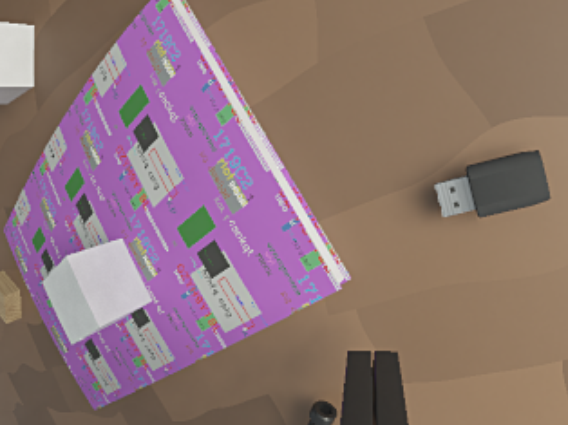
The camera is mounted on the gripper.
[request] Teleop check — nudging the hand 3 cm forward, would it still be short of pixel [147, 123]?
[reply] yes
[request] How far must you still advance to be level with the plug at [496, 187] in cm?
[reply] ~2.8 cm
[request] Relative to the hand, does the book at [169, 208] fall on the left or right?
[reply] left
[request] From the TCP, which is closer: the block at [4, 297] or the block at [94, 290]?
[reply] the block at [94, 290]
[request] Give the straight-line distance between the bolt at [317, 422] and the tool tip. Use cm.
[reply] ~5.6 cm
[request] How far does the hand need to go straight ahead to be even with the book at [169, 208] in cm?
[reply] ~5.9 cm
